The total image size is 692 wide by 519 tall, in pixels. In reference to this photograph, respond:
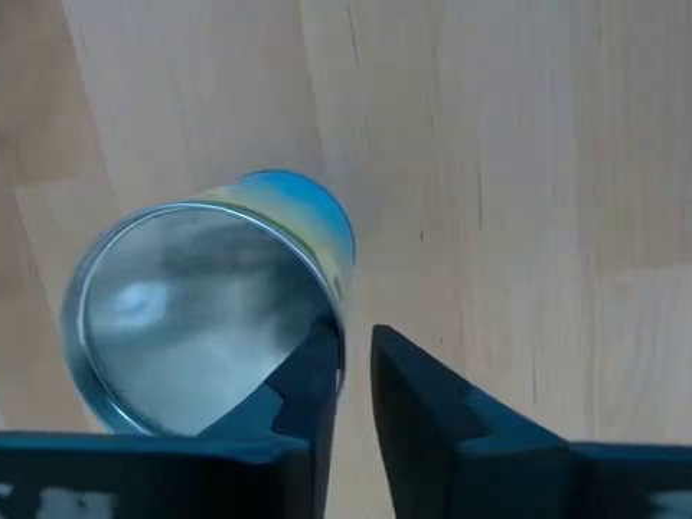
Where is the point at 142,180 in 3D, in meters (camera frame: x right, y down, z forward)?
(-0.083, -0.032, 0.183)

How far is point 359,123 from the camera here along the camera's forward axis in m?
0.175

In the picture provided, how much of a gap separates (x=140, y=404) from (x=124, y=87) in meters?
0.122

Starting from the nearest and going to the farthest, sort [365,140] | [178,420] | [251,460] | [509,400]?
[251,460], [178,420], [365,140], [509,400]

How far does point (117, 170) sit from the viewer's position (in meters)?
0.183

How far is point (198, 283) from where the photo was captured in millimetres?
120

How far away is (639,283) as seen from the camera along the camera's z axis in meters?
0.189

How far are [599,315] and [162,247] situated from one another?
16.8 centimetres

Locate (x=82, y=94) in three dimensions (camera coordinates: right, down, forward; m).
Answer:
(-0.103, -0.065, 0.175)

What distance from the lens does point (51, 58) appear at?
0.171 m

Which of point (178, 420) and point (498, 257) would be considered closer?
point (178, 420)

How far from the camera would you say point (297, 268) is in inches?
4.77

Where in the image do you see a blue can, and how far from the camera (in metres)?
[203, 317], 0.121 metres

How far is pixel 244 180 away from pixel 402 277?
7.4cm

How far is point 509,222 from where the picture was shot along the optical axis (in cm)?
18.4

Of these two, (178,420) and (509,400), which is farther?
(509,400)

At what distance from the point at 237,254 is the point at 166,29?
0.104 m

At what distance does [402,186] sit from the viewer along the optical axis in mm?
181
